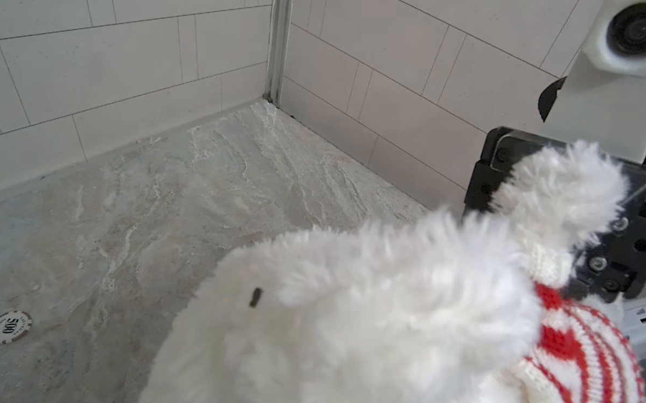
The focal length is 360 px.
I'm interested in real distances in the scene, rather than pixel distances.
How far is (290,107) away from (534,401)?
0.936 metres

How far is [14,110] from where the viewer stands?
57.6cm

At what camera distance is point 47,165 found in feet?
2.125

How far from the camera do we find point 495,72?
654mm

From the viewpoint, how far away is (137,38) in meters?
0.661

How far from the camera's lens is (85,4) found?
580 mm

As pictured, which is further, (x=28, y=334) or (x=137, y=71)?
(x=137, y=71)

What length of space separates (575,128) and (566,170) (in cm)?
7.3

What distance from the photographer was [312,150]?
0.834 m

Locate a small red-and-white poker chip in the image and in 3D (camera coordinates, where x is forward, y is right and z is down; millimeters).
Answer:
[10,326], at (449, -372, 141)

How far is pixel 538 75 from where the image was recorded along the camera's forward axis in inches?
24.13

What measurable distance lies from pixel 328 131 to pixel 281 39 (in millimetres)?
231

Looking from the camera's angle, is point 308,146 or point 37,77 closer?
point 37,77

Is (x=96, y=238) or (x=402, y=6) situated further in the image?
(x=402, y=6)

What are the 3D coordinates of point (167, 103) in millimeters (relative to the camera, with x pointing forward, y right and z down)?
(773, -314, -183)

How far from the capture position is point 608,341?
5.69 inches

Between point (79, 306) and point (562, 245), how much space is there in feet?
1.805

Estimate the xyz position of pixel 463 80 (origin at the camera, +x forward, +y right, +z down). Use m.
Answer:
(0.694, 0.271, -0.214)
